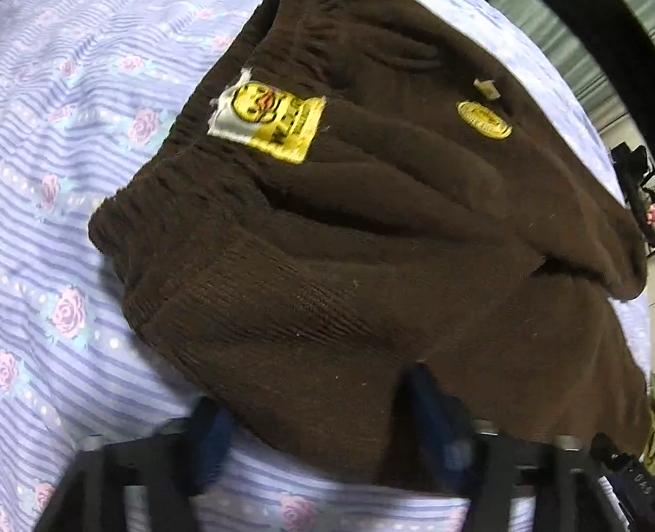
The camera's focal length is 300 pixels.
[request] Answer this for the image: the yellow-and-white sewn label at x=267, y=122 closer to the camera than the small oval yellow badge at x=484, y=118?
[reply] Yes.
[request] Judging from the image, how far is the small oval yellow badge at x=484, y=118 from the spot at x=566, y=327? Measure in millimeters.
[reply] 158 mm.
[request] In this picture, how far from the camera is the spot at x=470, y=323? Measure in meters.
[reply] 0.128 m.
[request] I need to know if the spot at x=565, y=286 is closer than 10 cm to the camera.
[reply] No.
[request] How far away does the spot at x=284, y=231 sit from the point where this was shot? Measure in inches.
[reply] 4.2 in.
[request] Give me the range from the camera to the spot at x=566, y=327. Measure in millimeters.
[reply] 150 mm.
